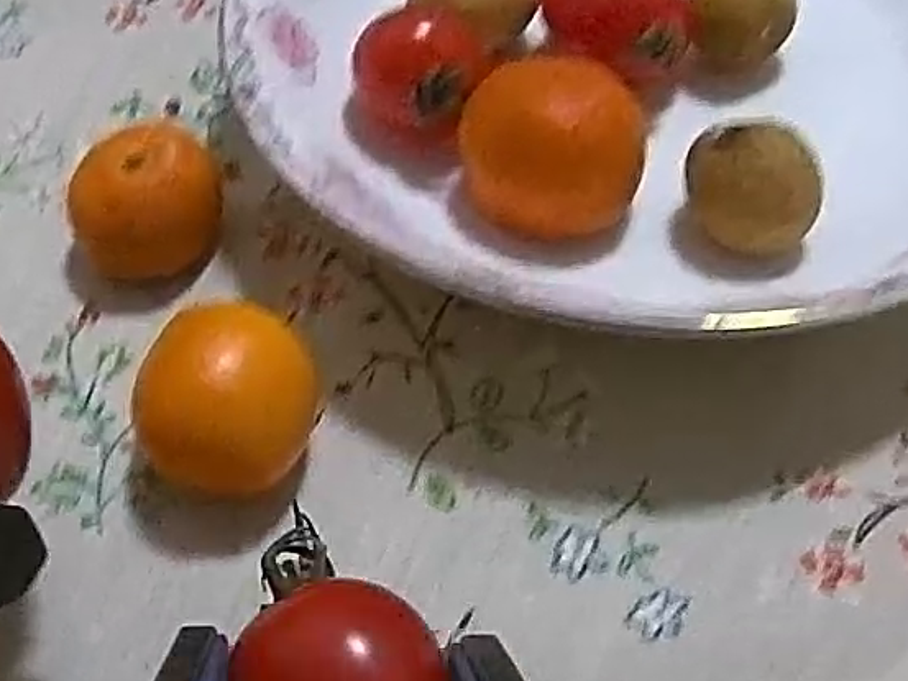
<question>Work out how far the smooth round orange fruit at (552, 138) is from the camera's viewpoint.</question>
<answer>22 centimetres</answer>
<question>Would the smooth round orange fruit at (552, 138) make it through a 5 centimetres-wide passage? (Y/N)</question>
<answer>Y</answer>
